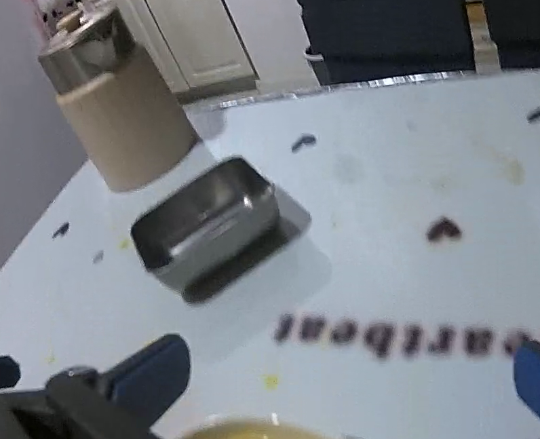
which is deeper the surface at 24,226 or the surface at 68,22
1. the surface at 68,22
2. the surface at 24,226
2

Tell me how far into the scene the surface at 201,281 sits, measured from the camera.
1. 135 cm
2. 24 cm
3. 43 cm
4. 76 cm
3

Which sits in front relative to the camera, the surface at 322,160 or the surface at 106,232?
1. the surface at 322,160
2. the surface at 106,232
1

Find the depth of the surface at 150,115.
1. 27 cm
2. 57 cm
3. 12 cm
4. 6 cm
2

